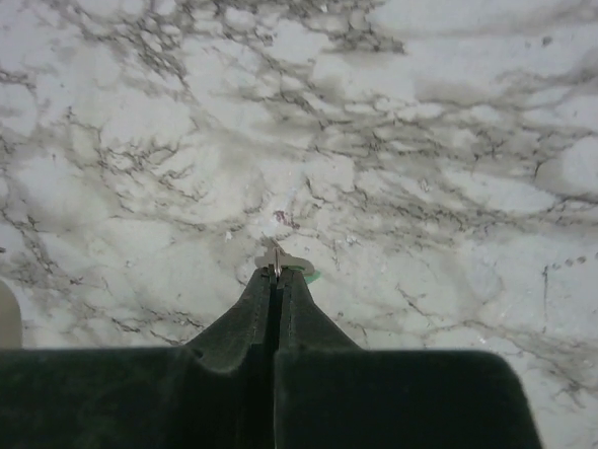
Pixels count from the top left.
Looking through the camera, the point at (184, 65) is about 0.39 m away.
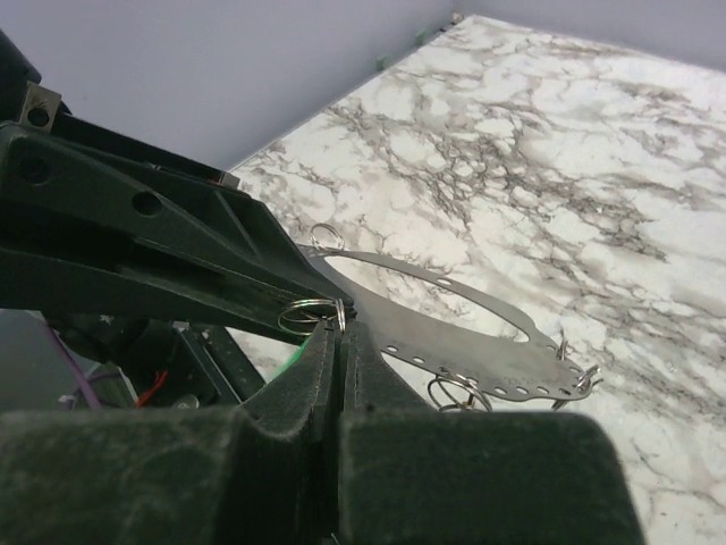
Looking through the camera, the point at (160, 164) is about 0.19 m away.
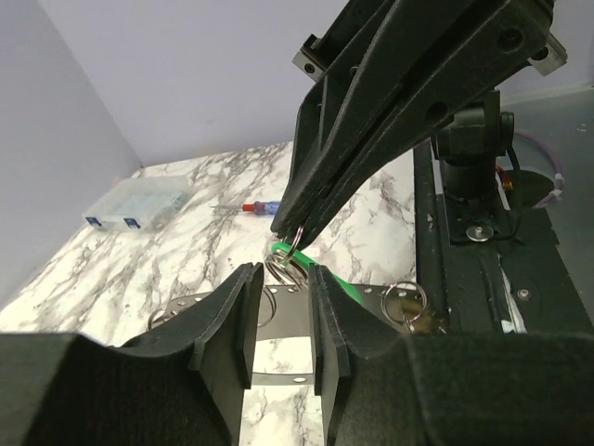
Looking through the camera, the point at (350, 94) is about 0.14 m away.
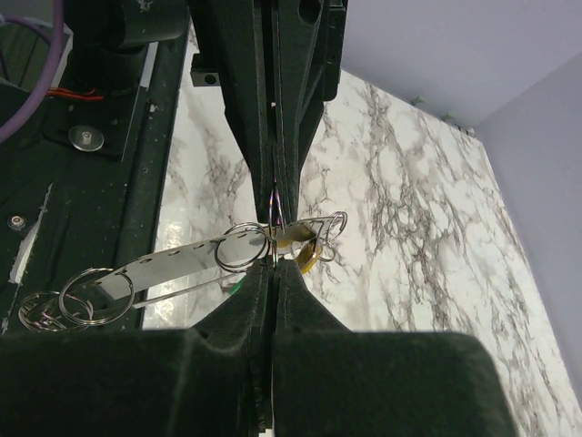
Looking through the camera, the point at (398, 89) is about 0.78 m away.
